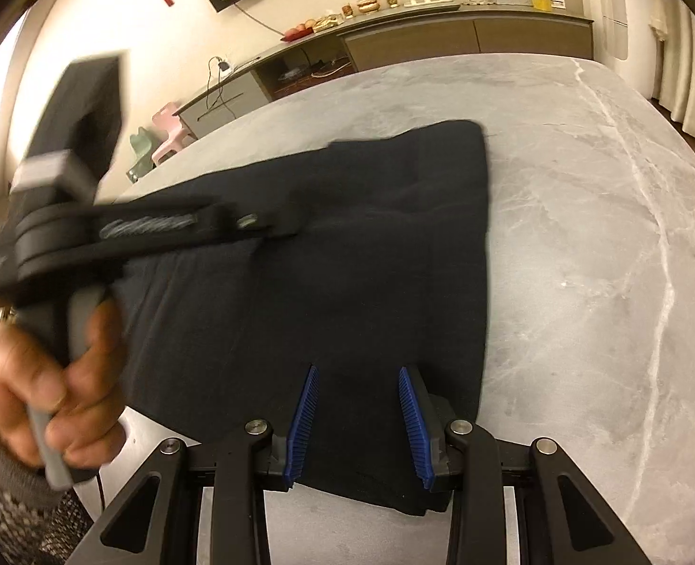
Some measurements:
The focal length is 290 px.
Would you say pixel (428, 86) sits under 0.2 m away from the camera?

No

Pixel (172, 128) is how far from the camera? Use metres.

1.873

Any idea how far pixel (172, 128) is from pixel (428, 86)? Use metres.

2.426

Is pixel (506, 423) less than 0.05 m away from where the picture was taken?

No

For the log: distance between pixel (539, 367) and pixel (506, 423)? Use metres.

0.036

